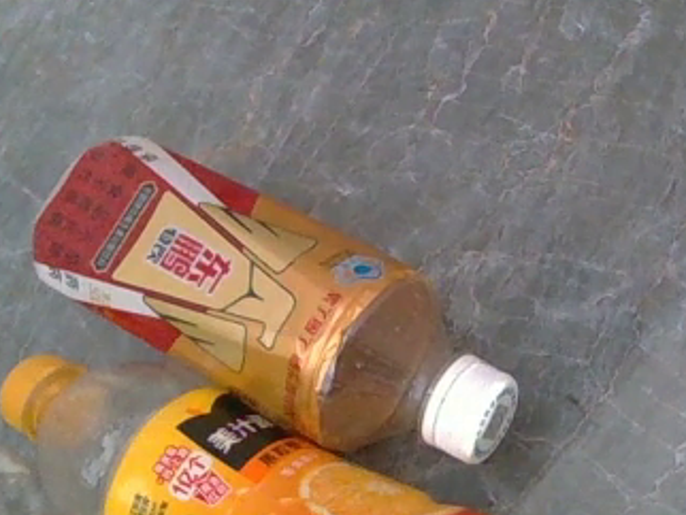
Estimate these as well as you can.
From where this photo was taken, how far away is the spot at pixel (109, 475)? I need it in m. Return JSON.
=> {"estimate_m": 0.268}
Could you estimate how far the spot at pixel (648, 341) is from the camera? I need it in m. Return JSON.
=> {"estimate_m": 0.270}
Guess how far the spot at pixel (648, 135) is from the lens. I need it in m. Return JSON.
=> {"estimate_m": 0.300}
